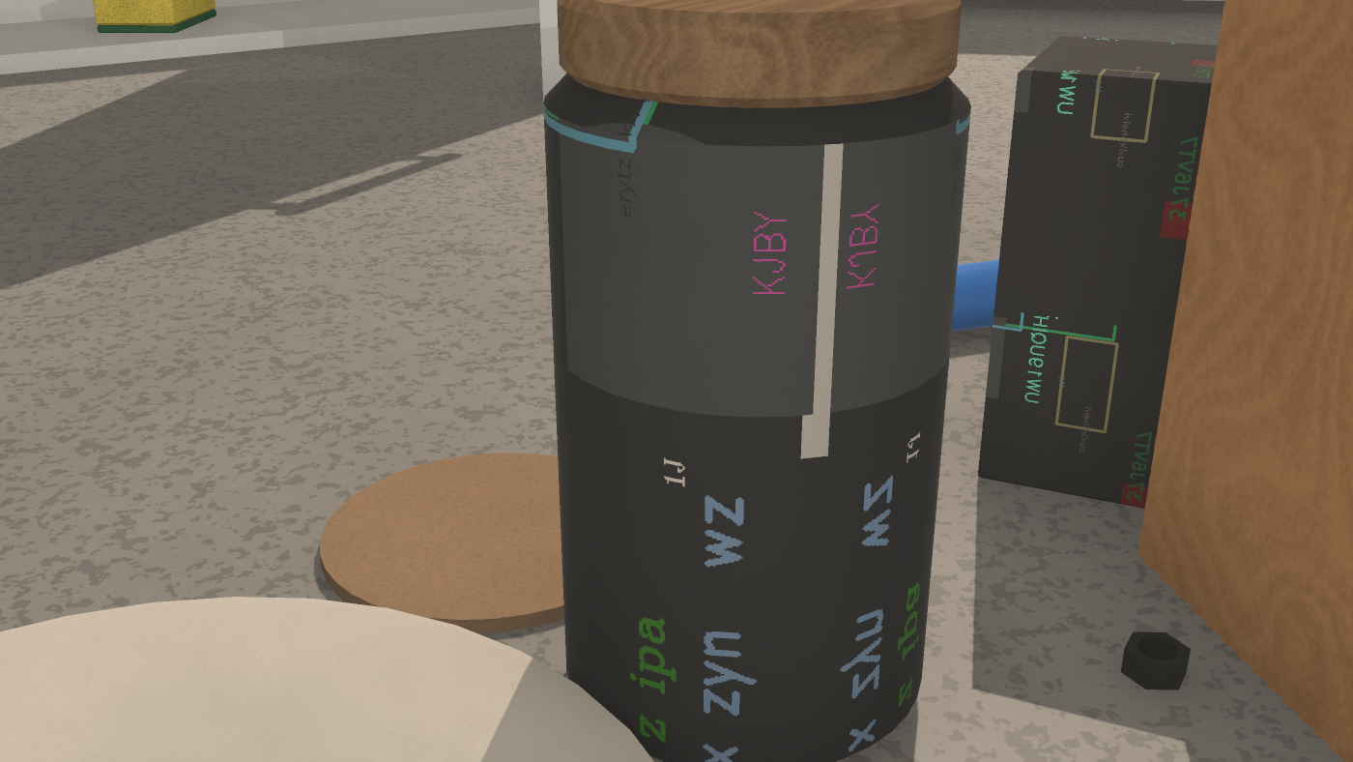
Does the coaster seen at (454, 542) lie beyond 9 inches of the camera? yes
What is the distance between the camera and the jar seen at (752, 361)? 8.9 inches
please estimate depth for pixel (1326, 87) 10.3 inches
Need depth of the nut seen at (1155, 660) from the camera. 11.6 inches
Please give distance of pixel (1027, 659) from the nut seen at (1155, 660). 1.1 inches
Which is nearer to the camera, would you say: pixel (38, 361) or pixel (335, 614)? pixel (335, 614)
